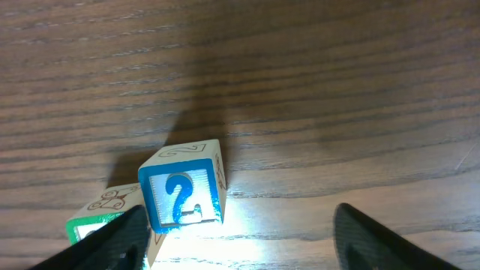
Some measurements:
<question>Which direction and how far sideways to align the fingertips with the block near (181,175)? Tell me briefly.</question>
<answer>2.1 cm left, approximately.</answer>
<question>Vertically, in the gripper's view, how far is the block near (181,175) from the jaws' center line? Tell me briefly.</question>
<answer>The block near (181,175) is 1.9 cm up.</answer>
<question>What distance is the block near (181,175) from the camera at? Tell me briefly.</question>
<answer>The block near (181,175) sits about 9.2 cm away.</answer>
